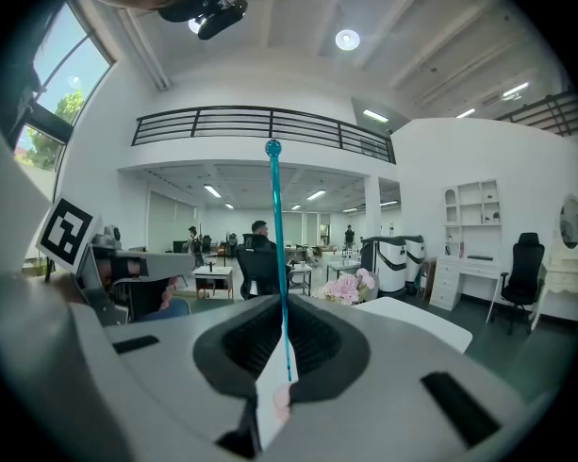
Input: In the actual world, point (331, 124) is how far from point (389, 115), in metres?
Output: Roughly 3.10 metres in a straight line.
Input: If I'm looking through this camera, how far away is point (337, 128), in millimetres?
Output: 2558 millimetres from the camera.
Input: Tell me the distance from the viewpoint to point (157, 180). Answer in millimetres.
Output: Point (157, 180) sits about 2745 millimetres away.
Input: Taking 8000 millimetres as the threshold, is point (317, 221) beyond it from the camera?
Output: No.
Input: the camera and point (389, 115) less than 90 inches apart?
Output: No.
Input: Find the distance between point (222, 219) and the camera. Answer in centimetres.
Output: Its depth is about 563 centimetres.
